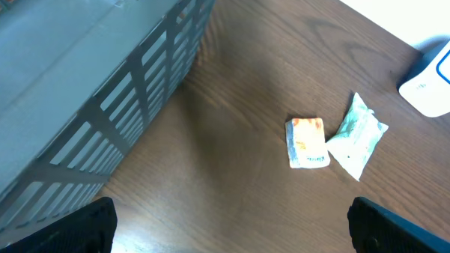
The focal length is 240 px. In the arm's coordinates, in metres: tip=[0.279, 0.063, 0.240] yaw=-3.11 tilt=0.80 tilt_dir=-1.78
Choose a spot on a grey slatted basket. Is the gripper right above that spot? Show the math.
Grey slatted basket: pixel (64, 176)
Going straight down, the gripper lands at: (184, 206)
Offset right in the image ~ -0.090 m
Offset up in the image ~ 0.020 m
Image right, in the arm's axes = (cos(yaw), sin(yaw)) = (cos(-3.11), sin(-3.11)) = (-1.000, -0.032)
Image up, in the arm's axes = (-sin(yaw), cos(yaw)) = (0.032, -1.000)
Move = offset right * image right + offset up * image up = -0.090 * (-1.000, -0.032) + 0.020 * (0.032, -1.000) = (0.091, -0.017) m
Goal = tip + move = (0.279, 0.063) + (0.091, -0.017) = (0.370, 0.046) m
Distance to move = sqrt(0.091**2 + (-0.017)**2) = 0.093 m
Lined up (within 0.02 m)? 0.093 >= 0.02, so no
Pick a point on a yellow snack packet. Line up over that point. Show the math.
Yellow snack packet: pixel (308, 156)
Going straight down, the gripper lands at: (184, 206)
Offset right in the image ~ 0.175 m
Offset up in the image ~ 0.072 m
Image right, in the arm's axes = (cos(yaw), sin(yaw)) = (cos(-3.11), sin(-3.11)) = (-1.000, -0.032)
Image up, in the arm's axes = (-sin(yaw), cos(yaw)) = (0.032, -1.000)
Move = offset right * image right + offset up * image up = 0.175 * (-1.000, -0.032) + 0.072 * (0.032, -1.000) = (-0.173, -0.078) m
Goal = tip + move = (0.279, 0.063) + (-0.173, -0.078) = (0.106, -0.015) m
Distance to move = sqrt((-0.173)**2 + (-0.078)**2) = 0.190 m
Already lined up (within 0.02 m)? 0.190 >= 0.02, so no
